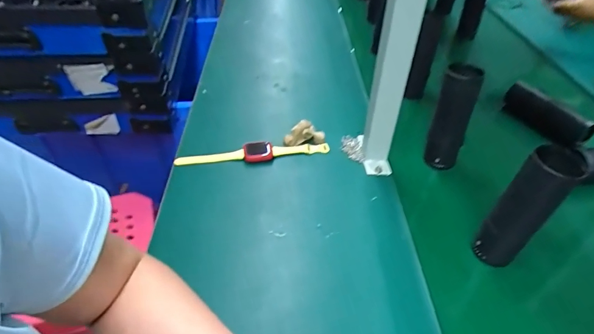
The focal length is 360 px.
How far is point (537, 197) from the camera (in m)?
0.412
